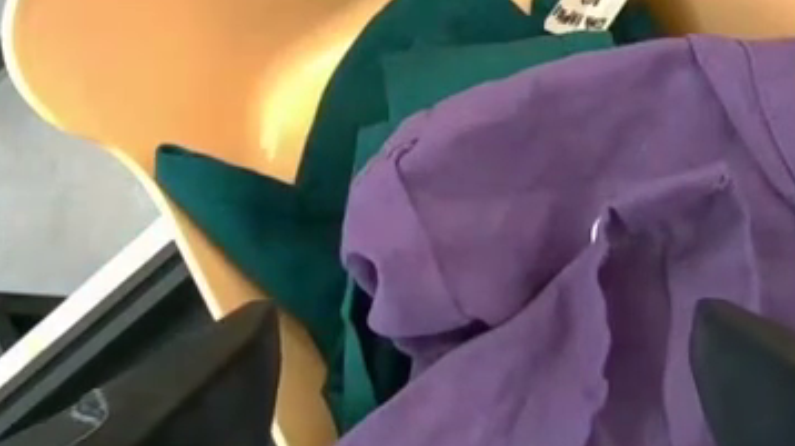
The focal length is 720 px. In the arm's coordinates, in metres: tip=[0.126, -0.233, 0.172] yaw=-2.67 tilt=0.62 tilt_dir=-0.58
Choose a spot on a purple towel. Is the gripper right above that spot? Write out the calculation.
Purple towel: at (616, 331)
Where the gripper would land: (574, 343)
Offset right in the picture ≈ 0.010 m
Offset up in the picture ≈ 0.003 m
Picture right, in the arm's axes = (cos(yaw), sin(yaw)) = (cos(-2.67), sin(-2.67)) = (-0.891, -0.454)
Picture up, in the arm's axes = (-sin(yaw), cos(yaw)) = (0.454, -0.891)
Move = offset right × picture right + offset up × picture up = 0.010 × (-0.891, -0.454) + 0.003 × (0.454, -0.891) = (-0.008, -0.007) m
Target = tip + move = (0.126, -0.233) + (-0.008, -0.007) = (0.118, -0.240) m
Length of the move = √((-0.008)² + (-0.007)²) = 0.011 m
Lined up (within 0.02 m)? 0.011 < 0.02, so yes
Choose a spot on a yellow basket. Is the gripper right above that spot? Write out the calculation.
Yellow basket: at (105, 21)
Where the gripper would land: (574, 343)
Offset right in the picture ≈ -0.134 m
Offset up in the picture ≈ 0.095 m
Picture right, in the arm's axes = (cos(yaw), sin(yaw)) = (cos(-2.67), sin(-2.67)) = (-0.891, -0.454)
Picture up, in the arm's axes = (-sin(yaw), cos(yaw)) = (0.454, -0.891)
Move = offset right × picture right + offset up × picture up = -0.134 × (-0.891, -0.454) + 0.095 × (0.454, -0.891) = (0.163, -0.024) m
Target = tip + move = (0.126, -0.233) + (0.163, -0.024) = (0.289, -0.257) m
Length of the move = √(0.163² + (-0.024)²) = 0.165 m
Lined up (within 0.02 m)? 0.165 ≥ 0.02, so no
